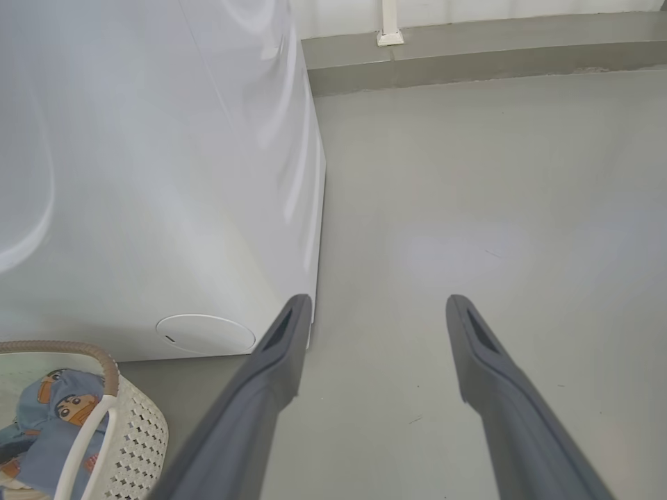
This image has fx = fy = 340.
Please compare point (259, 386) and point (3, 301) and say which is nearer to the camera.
point (259, 386)
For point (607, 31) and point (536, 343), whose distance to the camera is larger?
point (607, 31)
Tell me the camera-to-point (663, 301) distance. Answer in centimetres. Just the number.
38.8
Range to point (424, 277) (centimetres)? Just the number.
47.8
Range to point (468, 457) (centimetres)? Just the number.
33.0
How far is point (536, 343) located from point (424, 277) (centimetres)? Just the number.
16.0
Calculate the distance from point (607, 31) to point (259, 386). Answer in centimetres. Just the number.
115.0
